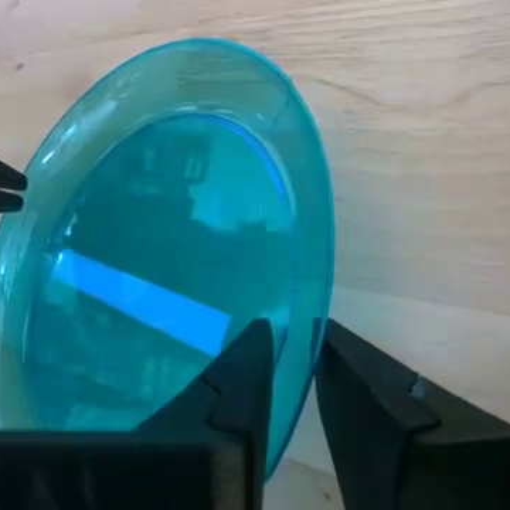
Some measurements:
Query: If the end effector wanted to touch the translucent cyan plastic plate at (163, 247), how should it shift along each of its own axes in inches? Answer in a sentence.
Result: The fingertips need to go 1.5 inches to the left, 0.2 inches up and 2.0 inches forward.
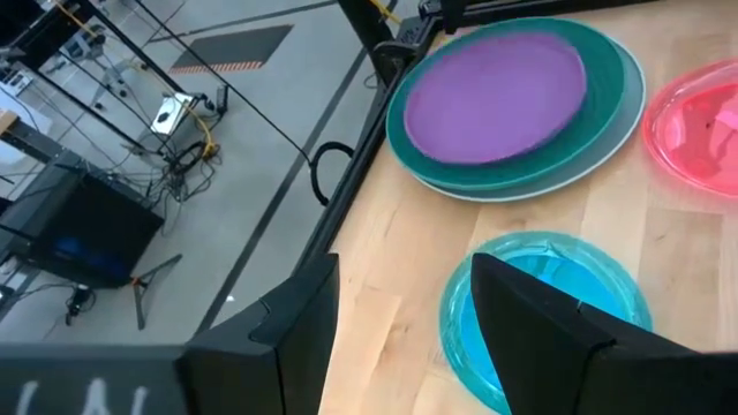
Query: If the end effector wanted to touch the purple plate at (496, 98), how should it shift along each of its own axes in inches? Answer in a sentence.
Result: The fingertips need to go 4.9 inches to the right, 1.3 inches up and 12.8 inches forward.
